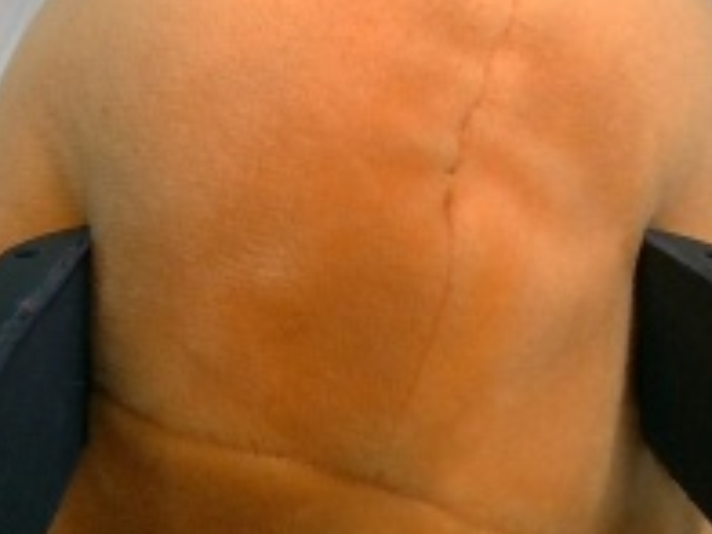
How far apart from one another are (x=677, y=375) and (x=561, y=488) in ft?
0.055

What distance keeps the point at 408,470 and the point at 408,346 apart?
12mm

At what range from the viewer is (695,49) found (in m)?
0.094

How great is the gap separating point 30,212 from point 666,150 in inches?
2.89

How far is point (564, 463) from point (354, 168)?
0.038 meters

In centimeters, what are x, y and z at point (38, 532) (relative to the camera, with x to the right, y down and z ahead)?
(-3.0, 2.5, 7.3)

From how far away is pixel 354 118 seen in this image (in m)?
0.078

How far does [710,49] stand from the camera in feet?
0.316

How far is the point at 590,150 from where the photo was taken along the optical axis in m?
0.085

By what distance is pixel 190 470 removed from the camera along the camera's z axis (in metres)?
0.082

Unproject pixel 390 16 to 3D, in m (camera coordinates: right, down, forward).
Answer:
(0.003, -0.026, 0.080)

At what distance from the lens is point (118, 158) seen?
0.082 metres

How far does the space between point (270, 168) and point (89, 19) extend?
0.099ft

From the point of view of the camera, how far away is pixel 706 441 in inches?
3.21

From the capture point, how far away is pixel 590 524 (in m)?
0.087

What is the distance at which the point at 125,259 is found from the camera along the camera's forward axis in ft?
0.271

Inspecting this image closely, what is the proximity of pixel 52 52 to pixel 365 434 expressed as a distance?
57 millimetres

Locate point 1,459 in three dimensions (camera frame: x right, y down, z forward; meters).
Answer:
(-0.029, 0.016, 0.064)

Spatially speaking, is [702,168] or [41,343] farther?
[702,168]
